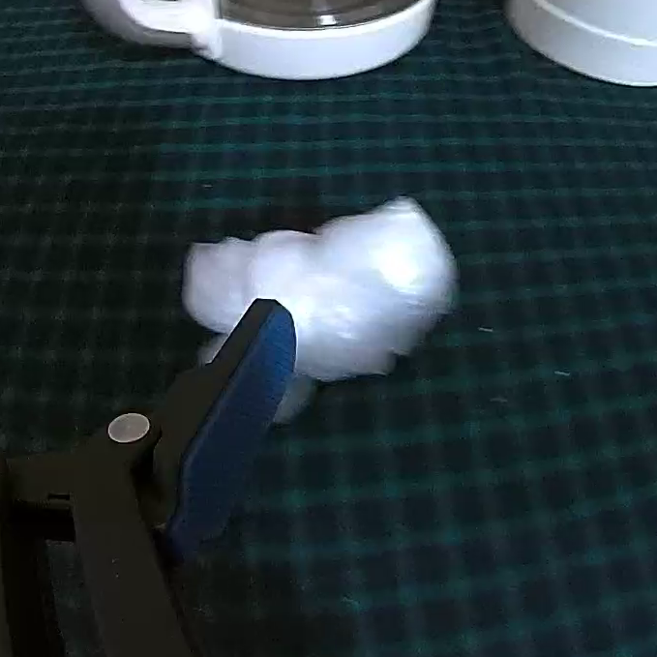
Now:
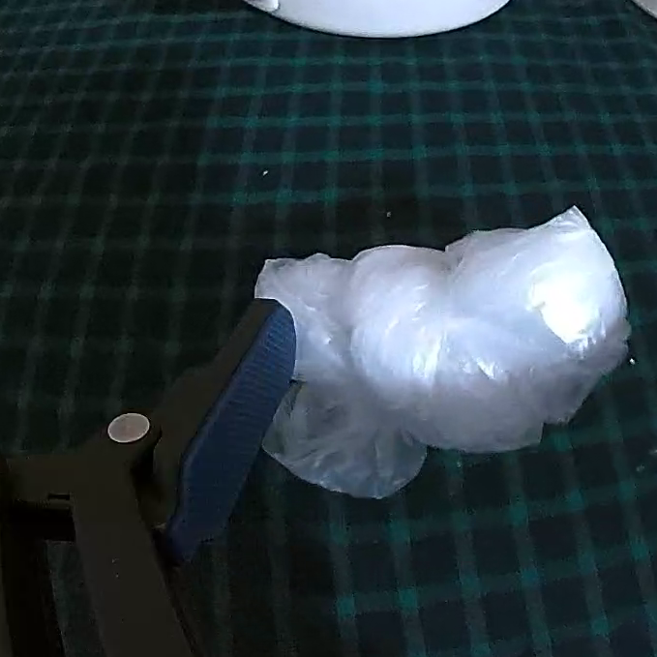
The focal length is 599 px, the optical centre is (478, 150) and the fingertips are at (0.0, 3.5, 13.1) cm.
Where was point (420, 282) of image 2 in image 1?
[297, 251]
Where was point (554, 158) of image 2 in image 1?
[437, 174]
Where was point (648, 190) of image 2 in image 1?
[516, 198]
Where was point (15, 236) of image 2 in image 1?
[10, 236]
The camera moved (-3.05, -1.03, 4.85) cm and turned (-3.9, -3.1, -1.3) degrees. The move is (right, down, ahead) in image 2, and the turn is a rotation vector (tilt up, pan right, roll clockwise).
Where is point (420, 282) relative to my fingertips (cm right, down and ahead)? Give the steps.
Same point in image 1: (297, 251)
Lens distortion: too large to triangulate
Estimated depth ≈ 11.8 cm
Right of the camera = (x - centre x) · depth / focal length = (420 - 478) · 11.8 / 599 = -1.1 cm
Down from the camera = (y - centre y) · depth / focal length = (282 - 150) · 11.8 / 599 = 2.6 cm
Offset = (right, down, depth) - fingertips = (-1.1, 2.6, 11.8) - (0.0, 3.5, 13.1) = (-1.1, -0.9, -1.3) cm
Would closing now pinch that exact spot? maybe
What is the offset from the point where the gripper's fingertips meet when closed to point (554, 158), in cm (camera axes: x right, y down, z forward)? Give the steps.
Same point in image 1: (437, 174)
Lens distortion: small
Corrected for the turn = (437, 174) rotated by (3.9, 3.1, 1.3) degrees = (469, 133)
Disparity in x = 469 - 554 = -85 px
Pixels from centre = 469 - 478 = -9 px
Depth = (focal length · move right - pixels from centre · move ahead) / disparity = (599 · (-3.05) - (-9) · 4.85) / (-85) = (-1826.95 - (-43.65)) / (-85) = -1783.3 / (-85) = 21.0 cm
Right of the camera = (x - centre x) · depth / focal length = (554 - 478) · 21.0 / 599 = 2.7 cm
Down from the camera = (y - centre y) · depth / focal length = (158 - 150) · 21.0 / 599 = 0.3 cm
Offset = (right, down, depth) - fingertips = (2.7, 0.3, 21.0) - (0.0, 3.5, 13.1) = (2.7, -3.2, 7.9) cm
Would closing now pinch that exact spot? no
